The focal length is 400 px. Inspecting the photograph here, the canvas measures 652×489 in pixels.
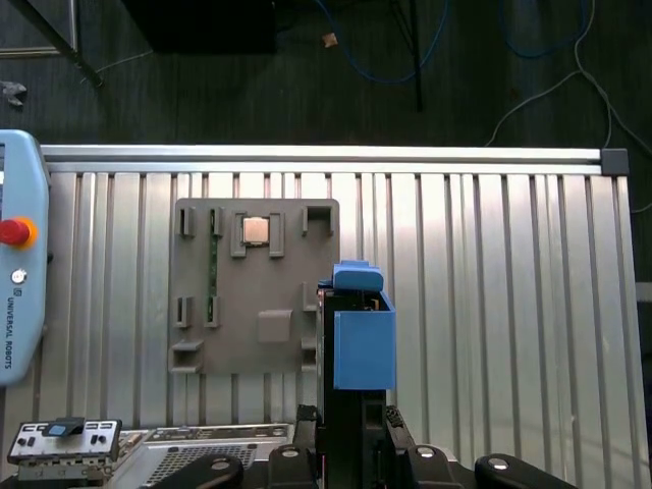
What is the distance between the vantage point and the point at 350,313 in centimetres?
12.6

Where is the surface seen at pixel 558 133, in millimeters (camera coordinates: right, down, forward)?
(837, -414, 1436)

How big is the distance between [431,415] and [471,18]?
4.788ft

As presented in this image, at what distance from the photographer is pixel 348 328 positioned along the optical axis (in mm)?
126

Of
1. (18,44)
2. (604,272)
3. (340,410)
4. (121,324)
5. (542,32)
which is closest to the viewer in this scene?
(340,410)

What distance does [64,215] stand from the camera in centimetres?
50.0

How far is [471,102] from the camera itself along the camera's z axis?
1418mm

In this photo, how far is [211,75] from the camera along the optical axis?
1.37 m

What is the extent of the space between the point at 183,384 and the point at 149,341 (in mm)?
68

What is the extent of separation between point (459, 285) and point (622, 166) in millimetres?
286

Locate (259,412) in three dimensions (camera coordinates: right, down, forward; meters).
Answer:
(-0.082, 0.200, 0.492)

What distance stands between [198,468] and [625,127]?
6.023 ft

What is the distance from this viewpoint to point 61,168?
19.80 inches

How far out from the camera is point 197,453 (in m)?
0.40

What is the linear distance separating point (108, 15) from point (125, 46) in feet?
0.40

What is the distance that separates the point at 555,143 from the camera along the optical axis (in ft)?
4.70

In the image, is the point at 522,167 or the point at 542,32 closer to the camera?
the point at 522,167

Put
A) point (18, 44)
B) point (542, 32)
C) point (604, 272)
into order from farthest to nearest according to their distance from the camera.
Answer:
point (542, 32) > point (18, 44) > point (604, 272)

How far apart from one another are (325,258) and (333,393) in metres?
0.38

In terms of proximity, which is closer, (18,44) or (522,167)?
(522,167)

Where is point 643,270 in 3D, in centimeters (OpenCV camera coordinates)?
(111.1, 7.5, 139.6)

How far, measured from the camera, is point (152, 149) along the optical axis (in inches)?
20.16

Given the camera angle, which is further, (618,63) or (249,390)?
(618,63)
